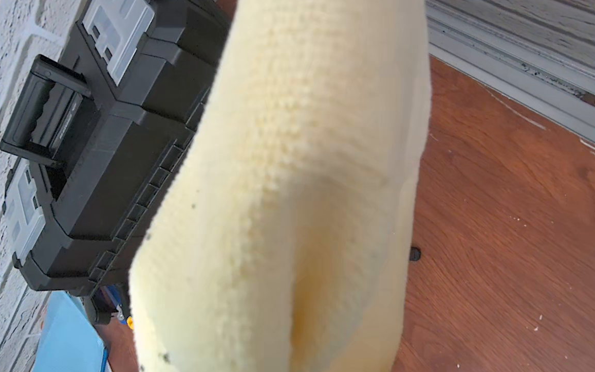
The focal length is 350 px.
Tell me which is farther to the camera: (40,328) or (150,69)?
(40,328)

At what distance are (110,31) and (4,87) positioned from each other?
23.0 centimetres

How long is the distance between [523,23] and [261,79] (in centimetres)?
33.9

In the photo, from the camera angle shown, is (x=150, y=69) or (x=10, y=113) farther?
(x=10, y=113)

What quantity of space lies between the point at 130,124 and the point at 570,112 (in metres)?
0.395

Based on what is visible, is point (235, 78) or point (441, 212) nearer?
point (235, 78)

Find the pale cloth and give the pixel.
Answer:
(299, 148)

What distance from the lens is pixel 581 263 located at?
0.283 metres

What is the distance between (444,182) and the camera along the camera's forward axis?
335 millimetres

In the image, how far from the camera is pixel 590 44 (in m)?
0.281

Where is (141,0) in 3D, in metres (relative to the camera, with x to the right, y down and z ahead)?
(-0.155, -0.171, 0.327)

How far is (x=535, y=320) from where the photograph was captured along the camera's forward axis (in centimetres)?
29.3

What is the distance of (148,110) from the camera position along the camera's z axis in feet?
1.126

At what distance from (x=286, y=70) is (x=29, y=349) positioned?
1.009m

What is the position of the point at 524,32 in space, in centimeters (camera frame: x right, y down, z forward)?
(19.9, -12.7, 32.5)

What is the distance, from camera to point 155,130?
14.15 inches

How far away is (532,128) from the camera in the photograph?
309mm

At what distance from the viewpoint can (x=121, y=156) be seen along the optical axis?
35.6 cm
